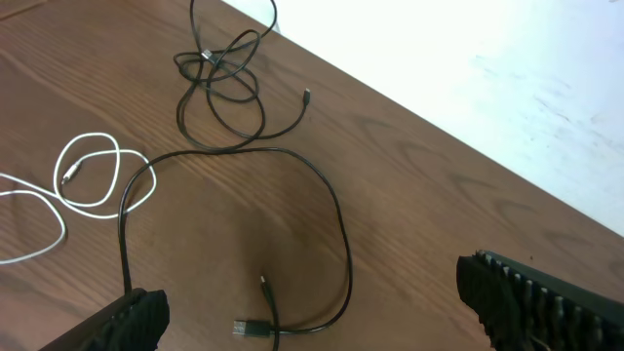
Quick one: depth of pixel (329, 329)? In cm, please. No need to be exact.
37
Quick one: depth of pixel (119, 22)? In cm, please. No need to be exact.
52
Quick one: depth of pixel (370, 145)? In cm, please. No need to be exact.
54
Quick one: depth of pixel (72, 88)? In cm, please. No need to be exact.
43
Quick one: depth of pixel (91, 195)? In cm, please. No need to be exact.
37
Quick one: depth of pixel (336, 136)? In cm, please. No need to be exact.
53
